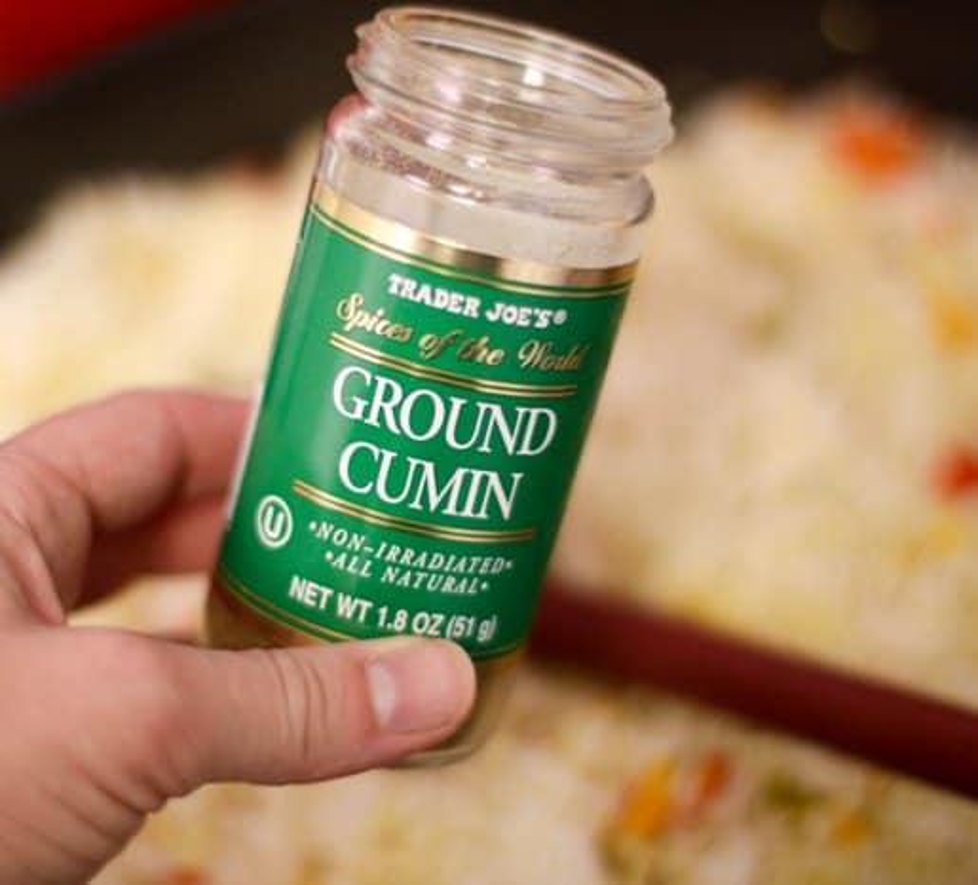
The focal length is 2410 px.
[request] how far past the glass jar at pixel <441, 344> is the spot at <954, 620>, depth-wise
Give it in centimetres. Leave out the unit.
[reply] 12.9
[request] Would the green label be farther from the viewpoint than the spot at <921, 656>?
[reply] no
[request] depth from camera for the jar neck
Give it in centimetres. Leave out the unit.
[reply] 31.9
